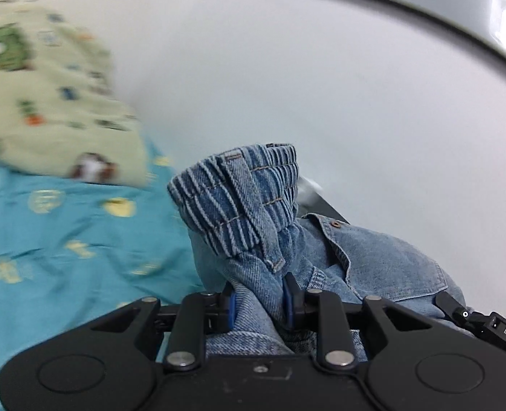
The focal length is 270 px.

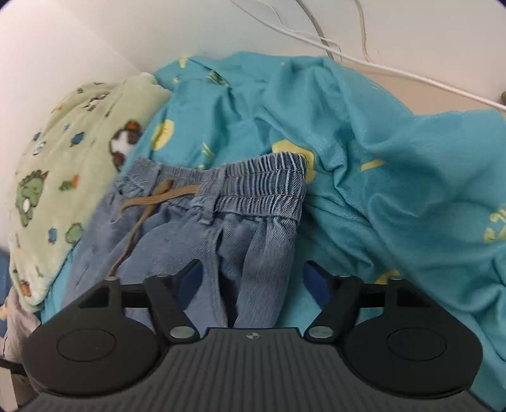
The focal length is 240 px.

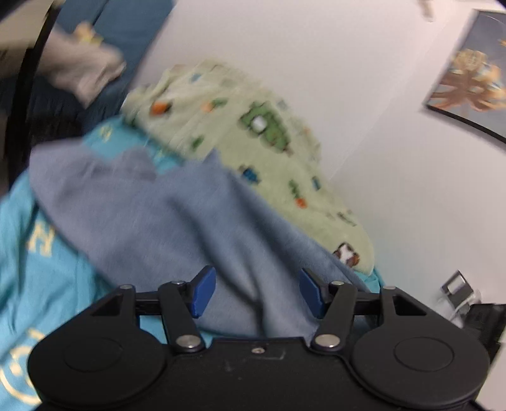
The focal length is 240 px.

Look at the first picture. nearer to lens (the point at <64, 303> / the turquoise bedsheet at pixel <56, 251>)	The point at <64, 303>
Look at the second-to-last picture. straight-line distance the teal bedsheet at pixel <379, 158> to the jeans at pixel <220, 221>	12.5 centimetres
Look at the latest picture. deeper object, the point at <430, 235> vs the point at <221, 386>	The point at <430, 235>
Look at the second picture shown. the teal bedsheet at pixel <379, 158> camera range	11.7 centimetres
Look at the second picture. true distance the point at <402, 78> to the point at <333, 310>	30.2 centimetres
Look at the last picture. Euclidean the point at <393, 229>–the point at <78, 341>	98.1 centimetres
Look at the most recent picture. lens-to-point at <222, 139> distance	55.7 centimetres
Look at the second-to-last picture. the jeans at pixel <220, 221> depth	18.6 centimetres
